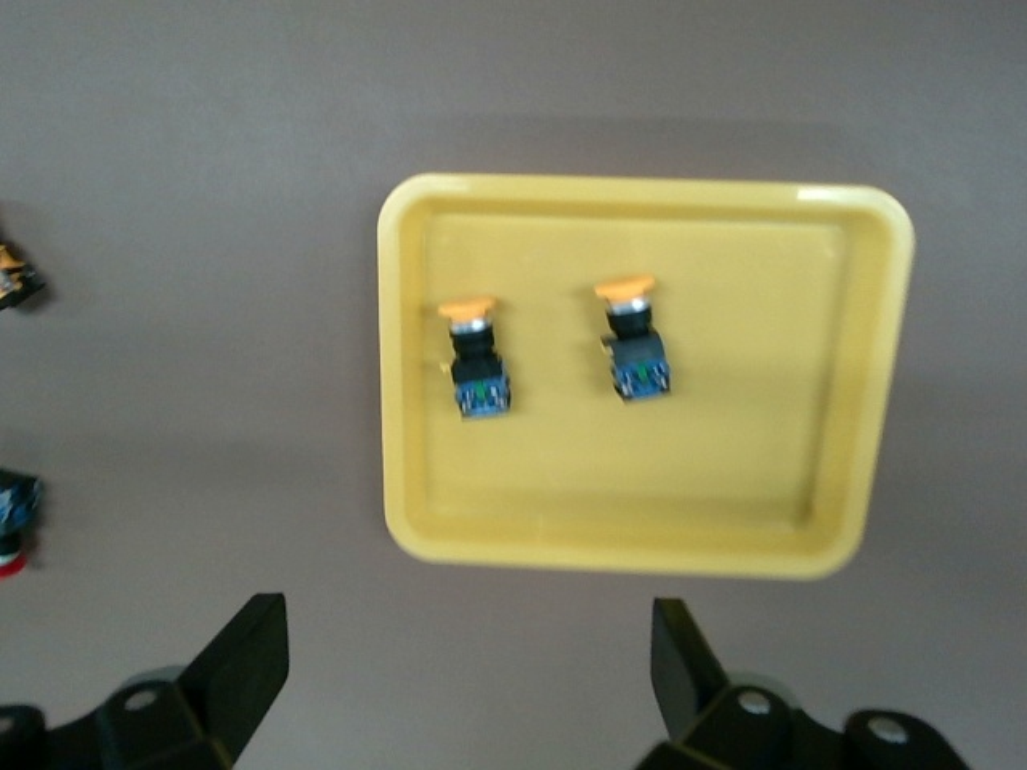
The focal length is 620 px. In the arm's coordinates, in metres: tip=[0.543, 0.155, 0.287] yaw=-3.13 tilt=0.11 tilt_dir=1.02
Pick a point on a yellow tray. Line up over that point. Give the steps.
Yellow tray: pixel (735, 474)
Where the gripper would land: (522, 386)
Error right in the picture ≈ 0.155 m
Error up in the picture ≈ -0.066 m
Picture right, in the arm's axes = (cos(yaw), sin(yaw)) = (cos(-3.13), sin(-3.13)) = (-1.000, -0.012)
Picture up, in the arm's axes = (-sin(yaw), cos(yaw)) = (0.012, -1.000)
Move = error right * picture right + error up * picture up = 0.155 * (-1.000, -0.012) + (-0.066) * (0.012, -1.000) = (-0.156, 0.064) m
Target = tip + move = (0.543, 0.155) + (-0.156, 0.064) = (0.387, 0.219) m
Distance to move = sqrt((-0.156)^2 + 0.064^2) = 0.169 m
Lined up before the move (within 0.02 m)? 0.169 >= 0.02, so no
